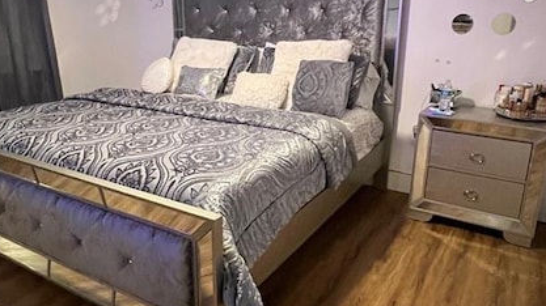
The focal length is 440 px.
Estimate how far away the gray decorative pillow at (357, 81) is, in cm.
292.0
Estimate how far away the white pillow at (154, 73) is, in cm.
321.9
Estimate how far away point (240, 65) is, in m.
3.232
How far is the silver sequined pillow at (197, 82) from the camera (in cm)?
308.2
